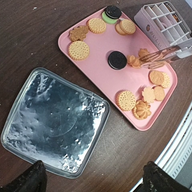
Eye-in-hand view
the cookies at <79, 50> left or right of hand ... left
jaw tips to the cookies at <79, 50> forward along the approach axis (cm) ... 24
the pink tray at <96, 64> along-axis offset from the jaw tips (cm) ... 24
